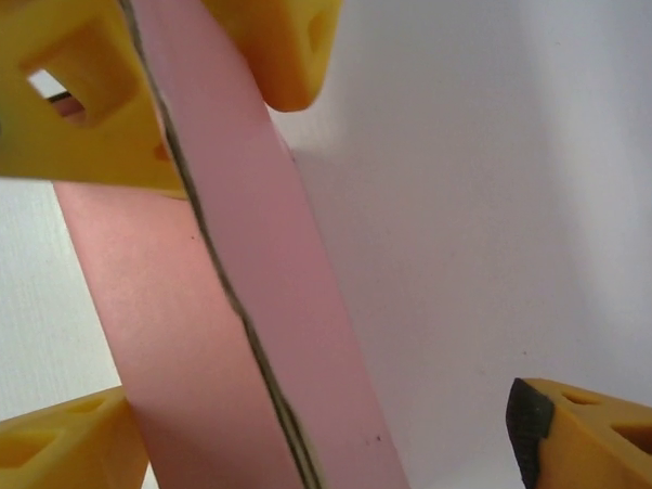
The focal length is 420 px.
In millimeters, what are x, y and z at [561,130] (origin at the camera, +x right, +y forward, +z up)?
(93, 165, 45)

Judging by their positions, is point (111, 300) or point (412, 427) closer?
point (111, 300)

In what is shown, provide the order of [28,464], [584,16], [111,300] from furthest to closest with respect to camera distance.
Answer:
[584,16]
[111,300]
[28,464]

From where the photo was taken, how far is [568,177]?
0.542 feet

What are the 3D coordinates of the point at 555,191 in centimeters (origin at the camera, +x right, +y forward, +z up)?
(9.1, 16.6, 2.1)

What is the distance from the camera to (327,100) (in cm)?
17.2

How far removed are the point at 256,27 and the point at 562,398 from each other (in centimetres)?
8.5

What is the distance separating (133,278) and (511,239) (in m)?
0.140

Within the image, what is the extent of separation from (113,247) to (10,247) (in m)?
0.138

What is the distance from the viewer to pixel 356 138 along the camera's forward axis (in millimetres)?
171

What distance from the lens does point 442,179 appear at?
0.554ft

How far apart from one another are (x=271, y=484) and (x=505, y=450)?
0.420 feet

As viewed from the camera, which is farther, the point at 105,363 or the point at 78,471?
the point at 105,363

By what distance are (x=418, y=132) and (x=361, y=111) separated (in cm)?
2.5

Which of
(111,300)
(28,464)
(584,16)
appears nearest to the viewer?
(28,464)

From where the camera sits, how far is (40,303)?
0.596ft

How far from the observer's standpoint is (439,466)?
171mm

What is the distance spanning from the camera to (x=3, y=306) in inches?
7.21

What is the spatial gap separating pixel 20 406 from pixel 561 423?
0.688 ft

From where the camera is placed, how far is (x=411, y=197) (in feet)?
0.557

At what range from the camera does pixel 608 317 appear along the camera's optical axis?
16.5 cm

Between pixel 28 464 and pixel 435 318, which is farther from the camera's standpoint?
pixel 435 318

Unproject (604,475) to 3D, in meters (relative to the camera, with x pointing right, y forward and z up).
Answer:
(0.043, 0.063, -0.035)
